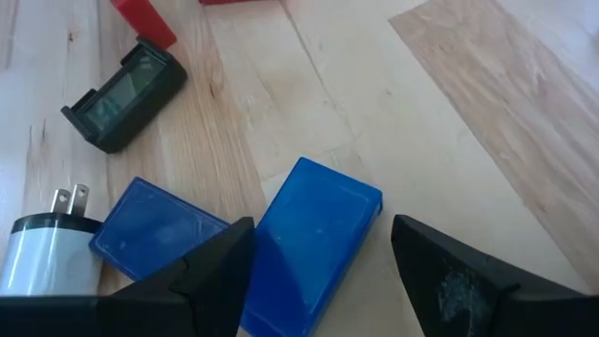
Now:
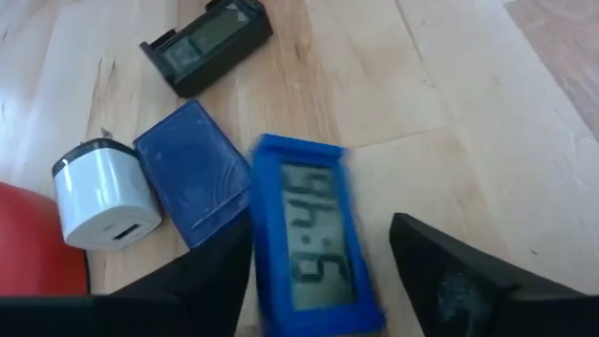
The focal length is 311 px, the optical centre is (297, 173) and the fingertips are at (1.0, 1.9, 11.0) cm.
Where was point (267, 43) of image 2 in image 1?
[184, 88]
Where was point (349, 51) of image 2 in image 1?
[258, 84]
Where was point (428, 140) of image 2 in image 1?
[333, 158]
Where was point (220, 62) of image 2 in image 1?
[140, 114]
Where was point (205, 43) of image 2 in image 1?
[123, 98]
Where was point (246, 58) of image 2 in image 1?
[166, 106]
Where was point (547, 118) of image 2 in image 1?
[433, 121]
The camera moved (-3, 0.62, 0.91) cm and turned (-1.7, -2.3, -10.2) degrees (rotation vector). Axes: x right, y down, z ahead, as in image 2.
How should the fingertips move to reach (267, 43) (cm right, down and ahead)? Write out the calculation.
Match in image 1: (184, 88)
Lens distortion: small
Corrected for the turn = (184, 88) rotated by (1.7, 2.3, 10.2) degrees = (214, 62)
Parallax in x = 214 - 267 = -53 px
Pixels from centre = 214 - 297 = -83 px
Depth = (focal length * move right - pixels from centre * move ahead) / parallax = (311 * (-3) - (-83) * 0.91) / (-53) = (-933 - (-75.53)) / (-53) = -857.47 / (-53) = 16.2 cm
Right of the camera = (x - centre x) * depth / focal length = (267 - 297) * 16.2 / 311 = -1.6 cm
Down from the camera = (y - centre y) * depth / focal length = (43 - 173) * 16.2 / 311 = -6.8 cm
Offset = (right, down, depth) - fingertips = (-1.6, -6.8, 16.2) - (1.0, 1.9, 11.0) = (-2.6, -8.7, 5.2) cm
If I closed now, would that point be between the fingertips? no
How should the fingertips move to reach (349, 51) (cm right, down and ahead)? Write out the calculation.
Match in image 1: (258, 84)
Lens distortion: small
Corrected for the turn = (258, 84) rotated by (1.7, 2.3, 10.2) degrees = (288, 70)
Parallax in x = 288 - 349 = -61 px
Pixels from centre = 288 - 297 = -9 px
Depth = (focal length * move right - pixels from centre * move ahead) / parallax = (311 * (-3) - (-9) * 0.91) / (-61) = (-933 - (-8.19)) / (-61) = -924.81 / (-61) = 15.2 cm
Right of the camera = (x - centre x) * depth / focal length = (349 - 297) * 15.2 / 311 = 2.5 cm
Down from the camera = (y - centre y) * depth / focal length = (51 - 173) * 15.2 / 311 = -6.0 cm
Offset = (right, down, depth) - fingertips = (2.5, -6.0, 15.2) - (1.0, 1.9, 11.0) = (1.5, -7.9, 4.2) cm
If I closed now, would that point be between the fingertips? no
